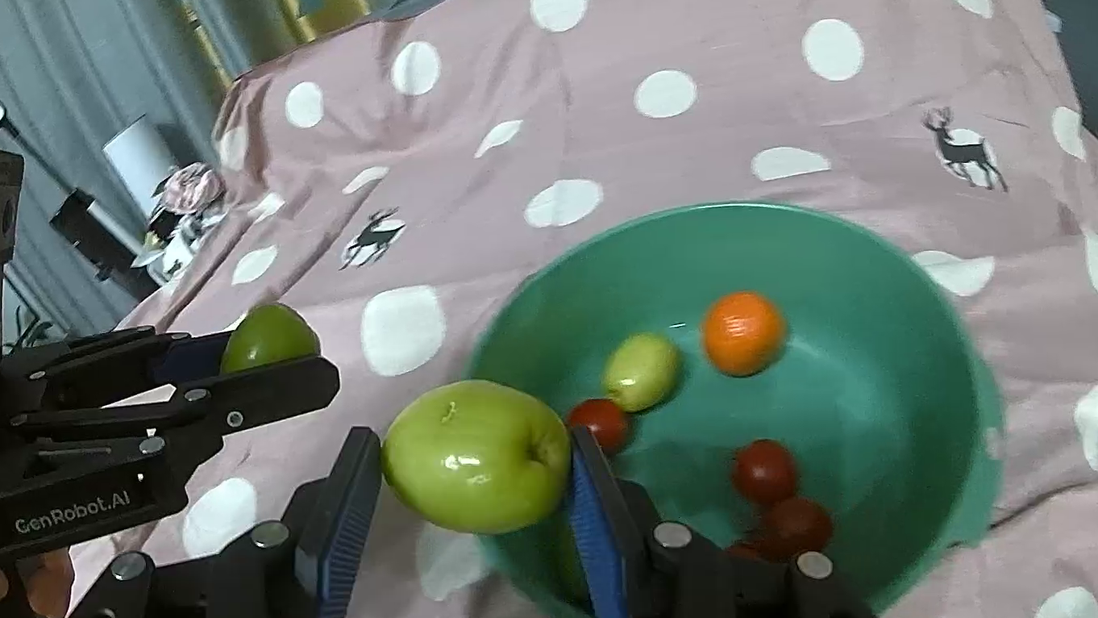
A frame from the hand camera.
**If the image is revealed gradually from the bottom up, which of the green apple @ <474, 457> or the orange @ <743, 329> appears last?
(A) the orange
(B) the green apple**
(A) the orange

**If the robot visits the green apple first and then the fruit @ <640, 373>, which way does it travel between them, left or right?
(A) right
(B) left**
(A) right

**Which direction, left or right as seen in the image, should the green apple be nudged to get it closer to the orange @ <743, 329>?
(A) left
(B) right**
(B) right

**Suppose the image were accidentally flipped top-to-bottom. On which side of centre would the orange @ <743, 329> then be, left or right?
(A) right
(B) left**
(A) right

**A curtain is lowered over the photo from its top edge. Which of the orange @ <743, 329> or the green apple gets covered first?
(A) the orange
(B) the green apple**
(A) the orange

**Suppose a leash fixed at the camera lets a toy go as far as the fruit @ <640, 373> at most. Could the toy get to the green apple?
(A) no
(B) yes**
(B) yes

